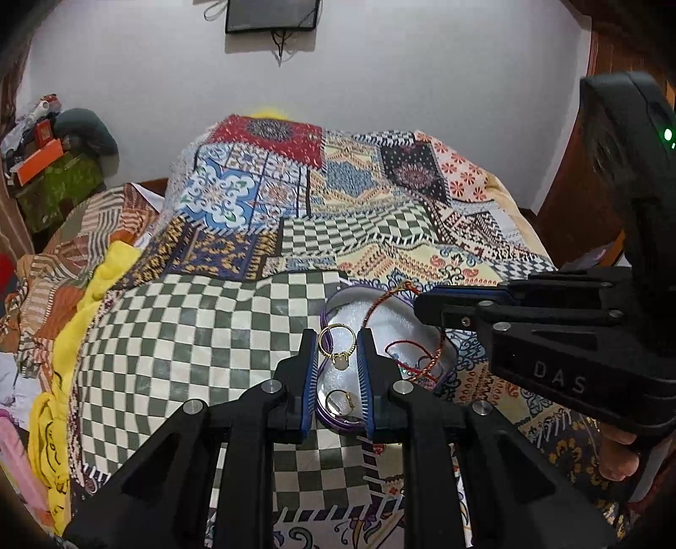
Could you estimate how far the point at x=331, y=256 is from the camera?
Around 10.7 in.

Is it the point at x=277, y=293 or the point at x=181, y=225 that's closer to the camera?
The point at x=277, y=293 is closer.

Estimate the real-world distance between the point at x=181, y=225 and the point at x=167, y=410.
roughly 8.8 in

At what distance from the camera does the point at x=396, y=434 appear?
Around 2.6 in.

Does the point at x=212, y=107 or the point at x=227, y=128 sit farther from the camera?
The point at x=212, y=107 is more distant.

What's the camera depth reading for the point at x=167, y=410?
Approximately 4.9 in.

